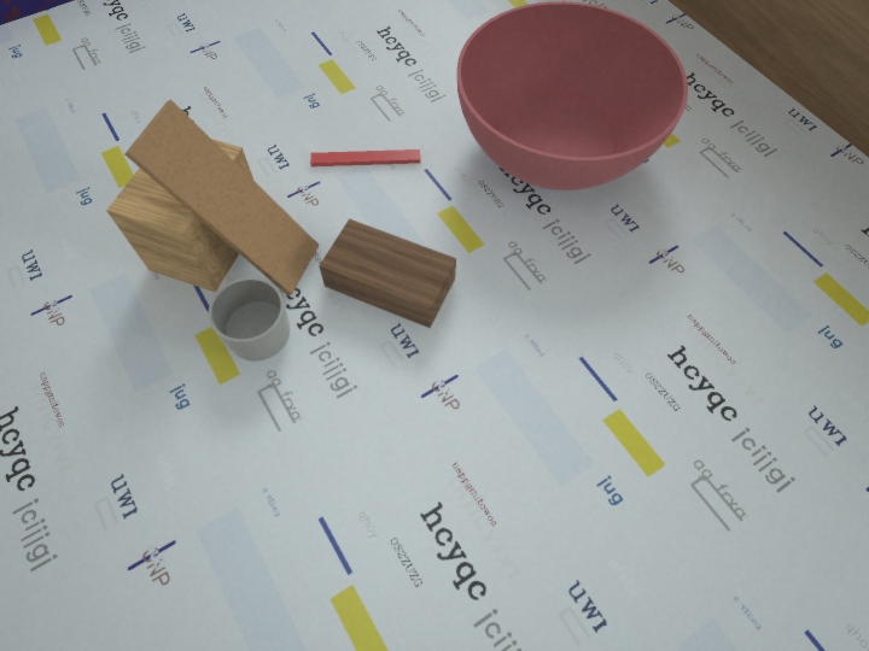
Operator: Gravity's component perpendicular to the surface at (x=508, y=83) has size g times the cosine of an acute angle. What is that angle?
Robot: approx. 53°
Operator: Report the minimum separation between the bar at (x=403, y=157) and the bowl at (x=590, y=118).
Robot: approx. 1.8 inches
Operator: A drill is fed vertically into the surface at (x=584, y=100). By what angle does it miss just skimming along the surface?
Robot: approx. 44°
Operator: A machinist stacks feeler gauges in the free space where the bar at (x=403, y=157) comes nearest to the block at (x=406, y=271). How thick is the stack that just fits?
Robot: approx. 2.8 inches
